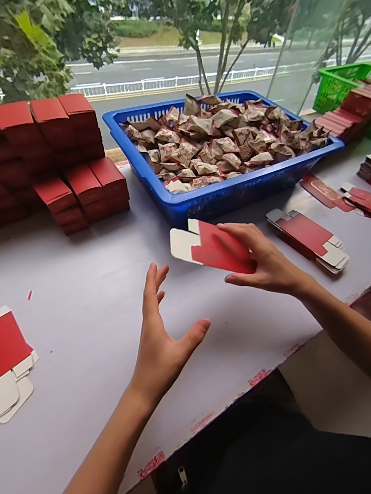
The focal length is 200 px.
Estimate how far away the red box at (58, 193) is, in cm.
40.6
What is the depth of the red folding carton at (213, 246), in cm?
29.4
